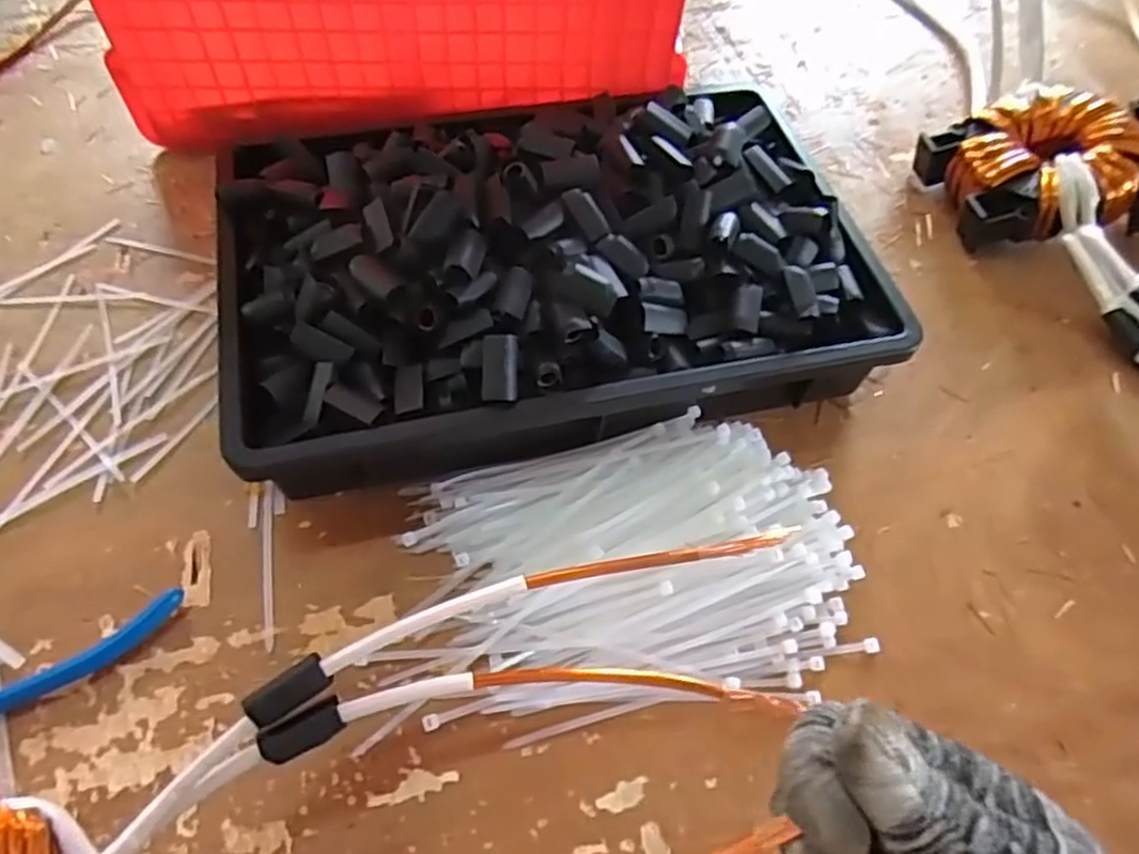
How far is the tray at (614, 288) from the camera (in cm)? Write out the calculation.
Endpoints: (216, 400), (914, 310)
Actual span ≈ 41.7 cm
Apparent span = √((914 - 216)² + (400 - 310)²) = 704 px
Focal length ≈ 760 px
Distance from the camera = focal length · actual span / apparent span = 760 · 41.7 / 704 = 45.0 cm
